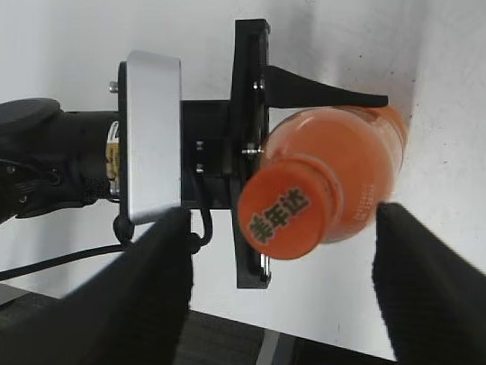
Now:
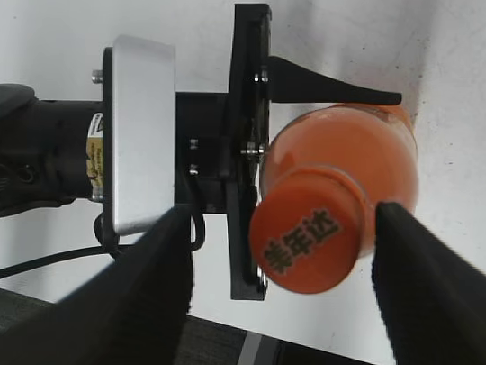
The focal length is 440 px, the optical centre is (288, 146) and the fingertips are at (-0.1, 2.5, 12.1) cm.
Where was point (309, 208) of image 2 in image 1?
[285, 188]
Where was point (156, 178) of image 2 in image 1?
[165, 173]
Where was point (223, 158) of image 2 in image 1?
[226, 157]
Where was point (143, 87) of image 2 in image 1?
[152, 95]
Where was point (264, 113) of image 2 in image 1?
[263, 117]
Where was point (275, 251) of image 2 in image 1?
[259, 225]
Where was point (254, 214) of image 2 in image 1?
[241, 196]
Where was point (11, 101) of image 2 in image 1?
[38, 113]
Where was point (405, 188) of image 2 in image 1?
[380, 178]
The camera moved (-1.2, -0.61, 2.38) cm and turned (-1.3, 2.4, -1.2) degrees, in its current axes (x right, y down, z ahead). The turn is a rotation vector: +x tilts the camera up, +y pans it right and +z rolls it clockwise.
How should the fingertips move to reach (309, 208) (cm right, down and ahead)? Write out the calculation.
Match in image 1: (285, 188)
Lens distortion: small
With the camera's turn undone = (285, 188) rotated by (1.3, -2.4, 1.2) degrees = (266, 178)
Shift in x = 266 - 309 = -43 px
Pixels from centre = 266 - 288 = -22 px
Depth = (focal length * move right - pixels from centre * move ahead) / shift = (440 * (-1.2) - (-22) * 2.38) / (-43) = (-528 - (-52.36)) / (-43) = -475.64 / (-43) = 11.1 cm
Right of the camera = (x - centre x) * depth / focal length = (309 - 288) * 11.1 / 440 = 0.5 cm
Down from the camera = (y - centre y) * depth / focal length = (208 - 146) * 11.1 / 440 = 1.6 cm
Offset = (right, down, depth) - fingertips = (0.5, 1.6, 11.1) - (-0.1, 2.5, 12.1) = (0.6, -0.9, -1.0) cm
Between the fingers? maybe
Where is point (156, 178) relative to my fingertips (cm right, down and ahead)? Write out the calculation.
Match in image 1: (165, 173)
Lens distortion: small
With the camera's turn undone = (165, 173) rotated by (1.3, -2.4, 1.2) degrees = (145, 160)
Shift in y = 160 - 178 = -18 px
Pixels from centre = 160 - 146 = 14 px
Depth = (focal length * move down - pixels from centre * move ahead) / shift = (440 * (-0.61) - 14 * 2.38) / (-18) = (-268.4 - 33.32) / (-18) = -301.72 / (-18) = 16.8 cm
Right of the camera = (x - centre x) * depth / focal length = (156 - 288) * 16.8 / 440 = -5.0 cm
Down from the camera = (y - centre y) * depth / focal length = (178 - 146) * 16.8 / 440 = 1.2 cm
Offset = (right, down, depth) - fingertips = (-5.0, 1.2, 16.8) - (-0.1, 2.5, 12.1) = (-4.9, -1.3, 4.7) cm
Between the fingers? no
